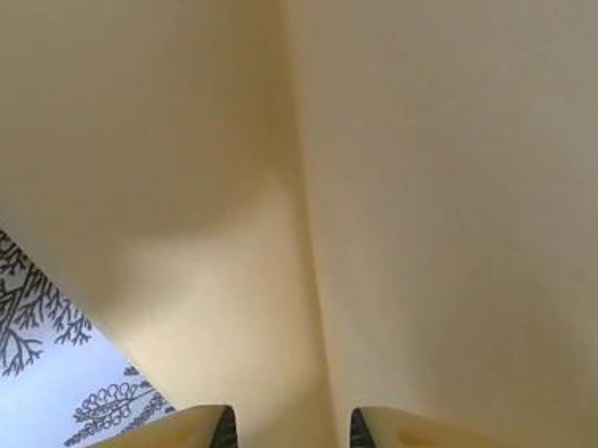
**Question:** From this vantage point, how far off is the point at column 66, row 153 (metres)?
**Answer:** Approximately 0.093 metres

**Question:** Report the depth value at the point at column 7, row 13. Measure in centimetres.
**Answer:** Approximately 8.2 centimetres

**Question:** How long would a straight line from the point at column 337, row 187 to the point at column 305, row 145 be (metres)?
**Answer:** Approximately 0.011 metres

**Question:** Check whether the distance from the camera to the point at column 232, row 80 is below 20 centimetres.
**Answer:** Yes

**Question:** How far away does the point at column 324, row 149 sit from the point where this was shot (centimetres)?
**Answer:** Approximately 11.5 centimetres

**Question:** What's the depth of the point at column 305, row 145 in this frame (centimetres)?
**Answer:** Approximately 12.0 centimetres

